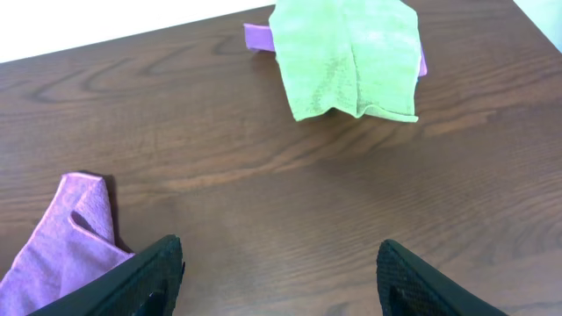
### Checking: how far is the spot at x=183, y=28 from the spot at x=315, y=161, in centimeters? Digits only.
38.0

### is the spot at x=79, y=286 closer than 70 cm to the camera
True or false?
true

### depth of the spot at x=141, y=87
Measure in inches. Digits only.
19.5

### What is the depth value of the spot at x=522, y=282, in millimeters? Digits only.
328

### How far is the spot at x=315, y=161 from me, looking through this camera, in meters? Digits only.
0.412

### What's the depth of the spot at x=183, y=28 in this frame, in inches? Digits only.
21.8

